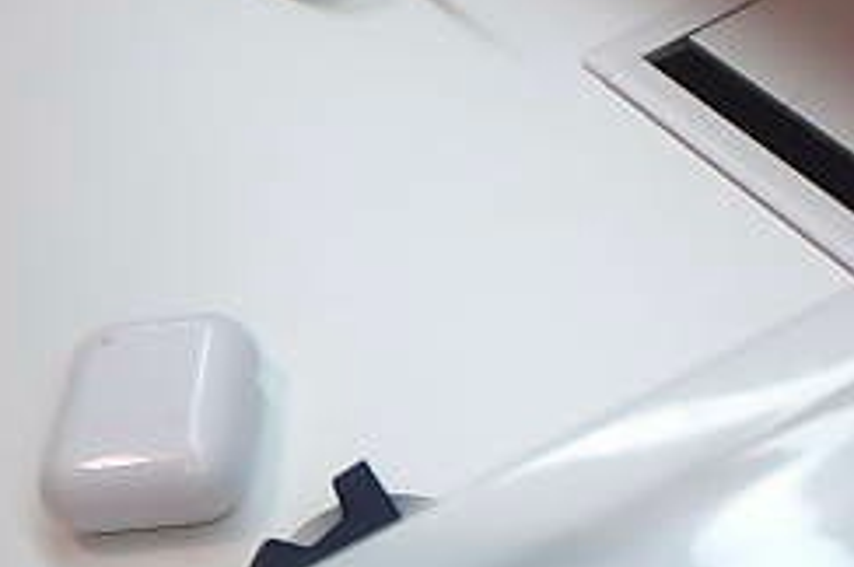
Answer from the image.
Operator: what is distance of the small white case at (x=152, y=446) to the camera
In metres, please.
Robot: Approx. 0.340 m.
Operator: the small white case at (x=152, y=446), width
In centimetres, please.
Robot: Approx. 4.3 cm.
